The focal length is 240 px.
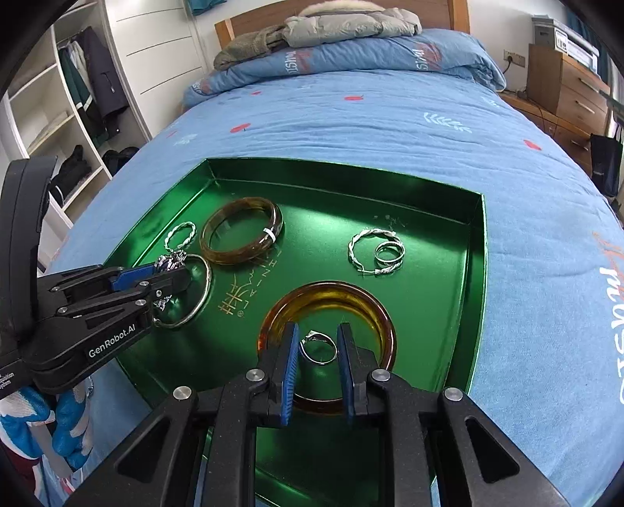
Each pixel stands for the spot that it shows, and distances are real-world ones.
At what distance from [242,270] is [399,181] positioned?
0.14m

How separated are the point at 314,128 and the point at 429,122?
0.20 metres

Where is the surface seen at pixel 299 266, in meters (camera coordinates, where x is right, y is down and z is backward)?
(-0.013, 0.000, -0.171)

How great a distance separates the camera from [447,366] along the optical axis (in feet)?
0.37

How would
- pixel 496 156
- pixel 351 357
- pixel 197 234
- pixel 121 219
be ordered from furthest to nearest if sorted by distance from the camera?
1. pixel 121 219
2. pixel 496 156
3. pixel 197 234
4. pixel 351 357

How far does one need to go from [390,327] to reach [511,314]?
9.3 centimetres

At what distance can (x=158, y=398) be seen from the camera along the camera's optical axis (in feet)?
0.38

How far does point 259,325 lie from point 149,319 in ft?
0.23

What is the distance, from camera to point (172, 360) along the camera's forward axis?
0.14m

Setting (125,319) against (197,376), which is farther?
(197,376)

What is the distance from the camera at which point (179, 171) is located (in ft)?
1.10

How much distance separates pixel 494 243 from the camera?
15.7 cm

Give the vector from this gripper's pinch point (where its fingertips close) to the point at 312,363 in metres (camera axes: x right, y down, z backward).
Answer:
(-0.004, 0.018, 0.003)

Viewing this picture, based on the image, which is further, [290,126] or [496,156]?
[290,126]

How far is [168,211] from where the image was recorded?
9.07 inches

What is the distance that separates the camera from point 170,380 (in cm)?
13.0

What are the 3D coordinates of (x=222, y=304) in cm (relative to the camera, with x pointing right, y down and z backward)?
(-6.9, 2.7, -16.1)

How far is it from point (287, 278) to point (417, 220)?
111 mm

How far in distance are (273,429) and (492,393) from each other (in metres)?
0.13

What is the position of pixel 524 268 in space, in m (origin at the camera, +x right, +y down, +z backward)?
(0.163, 0.002, -0.138)

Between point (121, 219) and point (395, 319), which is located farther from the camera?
point (121, 219)

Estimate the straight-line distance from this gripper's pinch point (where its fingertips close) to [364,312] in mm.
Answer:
28

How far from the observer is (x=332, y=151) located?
27.7cm

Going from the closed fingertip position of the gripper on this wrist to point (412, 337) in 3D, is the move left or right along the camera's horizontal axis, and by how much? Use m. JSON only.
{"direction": "right", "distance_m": 0.054}

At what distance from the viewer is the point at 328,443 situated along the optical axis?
0.10 metres

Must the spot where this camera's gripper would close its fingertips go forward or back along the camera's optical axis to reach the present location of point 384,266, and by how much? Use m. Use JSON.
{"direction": "forward", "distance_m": 0.030}

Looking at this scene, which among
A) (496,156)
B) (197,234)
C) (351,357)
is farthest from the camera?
(496,156)
